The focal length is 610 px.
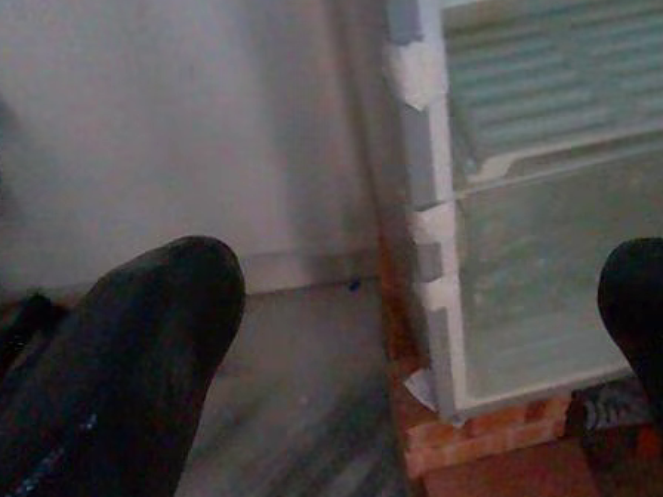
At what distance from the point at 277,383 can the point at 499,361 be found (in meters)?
0.412

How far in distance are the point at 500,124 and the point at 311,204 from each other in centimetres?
46.1

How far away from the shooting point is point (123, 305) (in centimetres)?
7.6

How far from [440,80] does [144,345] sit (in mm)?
304

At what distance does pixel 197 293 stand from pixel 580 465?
0.753 meters

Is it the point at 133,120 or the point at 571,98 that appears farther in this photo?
the point at 133,120

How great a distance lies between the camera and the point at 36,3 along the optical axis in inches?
28.06

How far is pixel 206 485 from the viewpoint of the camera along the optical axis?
85.7 cm

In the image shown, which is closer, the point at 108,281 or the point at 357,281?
the point at 108,281

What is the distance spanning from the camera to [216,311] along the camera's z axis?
94 mm

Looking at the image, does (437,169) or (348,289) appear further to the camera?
(348,289)

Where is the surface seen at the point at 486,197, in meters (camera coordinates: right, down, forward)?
(0.147, -0.048, 0.558)

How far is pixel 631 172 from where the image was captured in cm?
55.5

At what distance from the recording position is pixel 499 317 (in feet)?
2.177

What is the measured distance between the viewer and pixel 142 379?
0.070 m

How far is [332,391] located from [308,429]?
66mm

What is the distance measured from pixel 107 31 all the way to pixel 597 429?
80.3 cm

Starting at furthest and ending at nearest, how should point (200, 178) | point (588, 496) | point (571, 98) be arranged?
point (200, 178), point (588, 496), point (571, 98)

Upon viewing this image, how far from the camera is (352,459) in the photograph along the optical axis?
2.759ft

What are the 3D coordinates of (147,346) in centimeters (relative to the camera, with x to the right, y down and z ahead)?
(-2.1, 1.1, 7.2)

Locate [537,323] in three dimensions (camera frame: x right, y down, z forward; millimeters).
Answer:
(230, 84, 653)

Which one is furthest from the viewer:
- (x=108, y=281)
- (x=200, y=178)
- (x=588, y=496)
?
(x=200, y=178)

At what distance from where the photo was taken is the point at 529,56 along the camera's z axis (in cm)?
58.1
